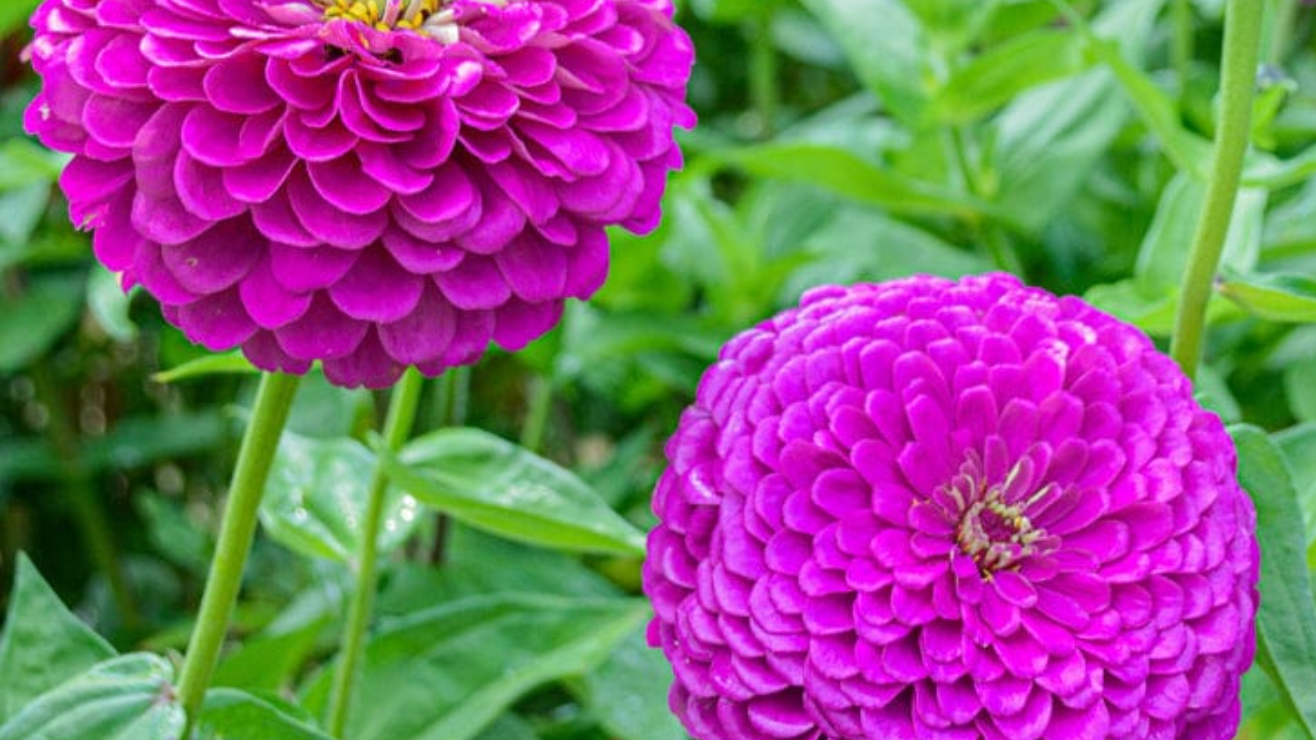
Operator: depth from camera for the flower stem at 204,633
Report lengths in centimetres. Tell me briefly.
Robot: 47 cm, roughly.
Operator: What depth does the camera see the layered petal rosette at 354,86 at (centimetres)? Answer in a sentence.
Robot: It's roughly 42 cm from the lens.
